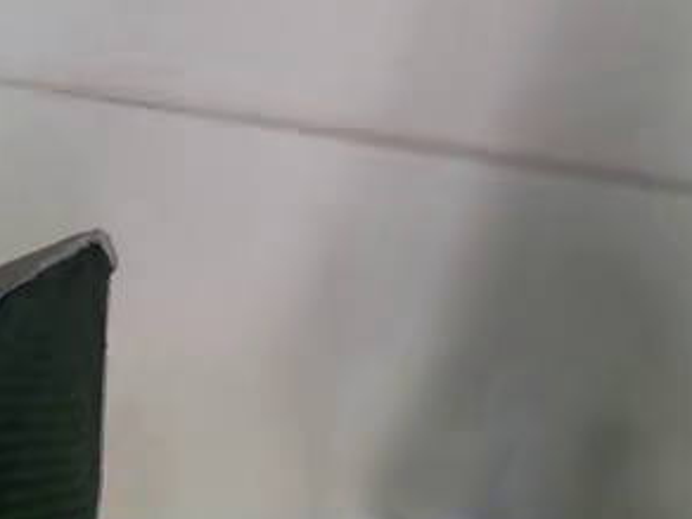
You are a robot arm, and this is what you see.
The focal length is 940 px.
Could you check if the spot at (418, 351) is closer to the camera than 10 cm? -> no
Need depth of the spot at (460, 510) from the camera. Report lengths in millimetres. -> 227
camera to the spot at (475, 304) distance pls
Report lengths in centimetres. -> 25.3
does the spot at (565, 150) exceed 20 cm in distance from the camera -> yes
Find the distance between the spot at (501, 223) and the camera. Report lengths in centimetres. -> 26.2
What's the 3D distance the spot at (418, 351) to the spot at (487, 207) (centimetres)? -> 4.7
